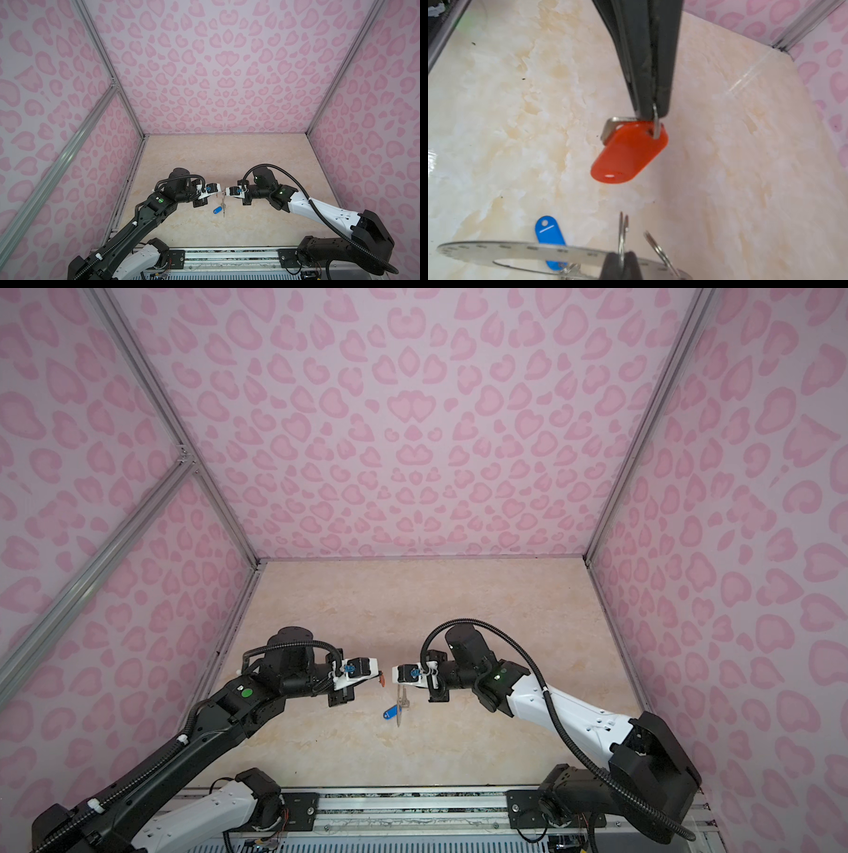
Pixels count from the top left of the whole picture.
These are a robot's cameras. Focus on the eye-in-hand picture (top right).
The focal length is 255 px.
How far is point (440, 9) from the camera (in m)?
0.319
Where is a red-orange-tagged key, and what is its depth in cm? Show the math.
Pixel: (629, 153)
Edges: (603, 142), (653, 159)
Size in the image = √((653 − 603)² + (159 − 142)²) = 53 px
Physical size ≈ 2.2 cm
Depth = focal length × physical size ÷ size in the image = 255 × 2.2 ÷ 53 = 10.6 cm
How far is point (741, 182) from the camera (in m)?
0.380
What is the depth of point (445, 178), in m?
0.243
